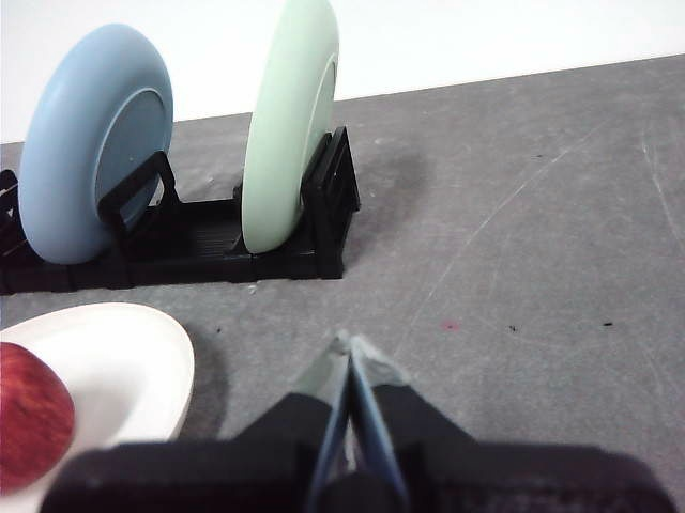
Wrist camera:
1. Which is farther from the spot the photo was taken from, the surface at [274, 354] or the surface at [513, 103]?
The surface at [513, 103], by depth.
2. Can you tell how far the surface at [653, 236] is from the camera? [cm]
About 33.9 cm from the camera.
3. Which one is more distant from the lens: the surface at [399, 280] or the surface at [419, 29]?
Looks like the surface at [419, 29].
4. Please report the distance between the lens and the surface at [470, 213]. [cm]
Close to 40.8 cm.
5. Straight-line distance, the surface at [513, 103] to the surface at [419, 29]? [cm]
Around 18.7 cm.
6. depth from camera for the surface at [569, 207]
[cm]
Roughly 38.7 cm from the viewpoint.
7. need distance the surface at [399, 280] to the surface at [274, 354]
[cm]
Roughly 10.4 cm.
